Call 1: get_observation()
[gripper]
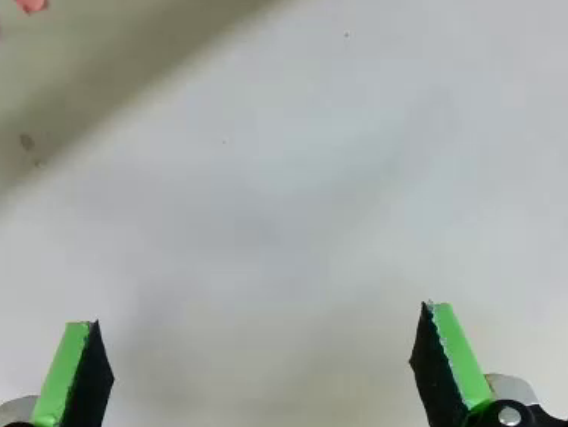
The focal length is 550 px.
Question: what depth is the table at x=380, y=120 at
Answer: 23.4 cm

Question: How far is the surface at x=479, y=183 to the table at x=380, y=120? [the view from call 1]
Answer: 5.2 cm

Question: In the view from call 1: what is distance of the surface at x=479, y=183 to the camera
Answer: 23.1 cm

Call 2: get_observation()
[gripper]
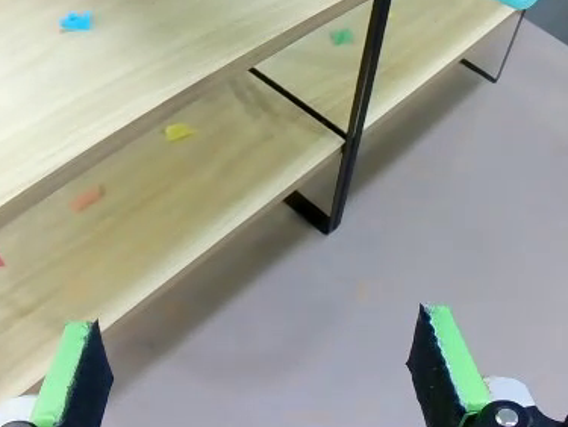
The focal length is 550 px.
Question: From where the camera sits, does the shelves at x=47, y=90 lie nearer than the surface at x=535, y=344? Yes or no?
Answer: Yes

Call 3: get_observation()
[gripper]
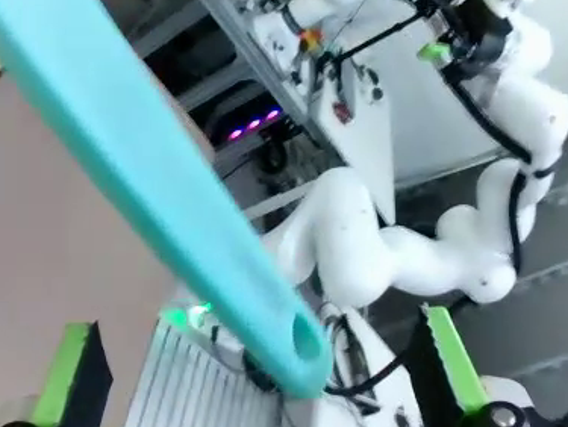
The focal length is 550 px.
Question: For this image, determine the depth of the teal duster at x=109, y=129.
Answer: 10.6 cm

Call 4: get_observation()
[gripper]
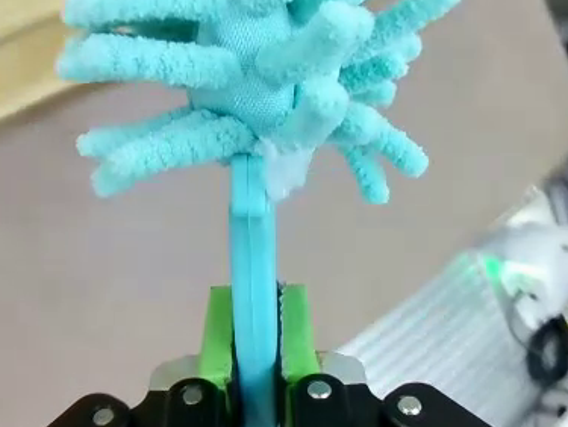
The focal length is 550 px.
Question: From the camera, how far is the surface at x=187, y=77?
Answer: 10.6 cm

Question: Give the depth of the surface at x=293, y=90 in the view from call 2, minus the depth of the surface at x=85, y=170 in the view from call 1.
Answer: 31.4 cm

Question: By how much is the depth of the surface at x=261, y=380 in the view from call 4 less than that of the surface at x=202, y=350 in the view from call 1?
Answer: 11.2 cm

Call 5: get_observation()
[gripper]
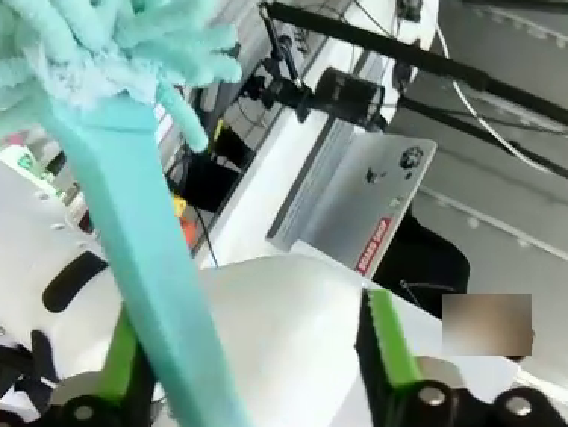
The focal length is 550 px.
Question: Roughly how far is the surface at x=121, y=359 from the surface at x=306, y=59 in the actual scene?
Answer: 82.7 cm

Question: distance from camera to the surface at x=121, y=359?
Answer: 11.6 cm

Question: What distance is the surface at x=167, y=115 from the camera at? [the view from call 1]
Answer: 24.0 cm

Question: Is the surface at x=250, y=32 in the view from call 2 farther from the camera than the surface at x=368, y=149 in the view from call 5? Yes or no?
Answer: No

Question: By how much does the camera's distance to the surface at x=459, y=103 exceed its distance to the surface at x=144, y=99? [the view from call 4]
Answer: 21.1 cm

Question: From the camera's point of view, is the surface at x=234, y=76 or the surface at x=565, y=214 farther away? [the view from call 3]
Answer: The surface at x=565, y=214

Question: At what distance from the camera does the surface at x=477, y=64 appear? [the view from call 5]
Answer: 288.5 cm

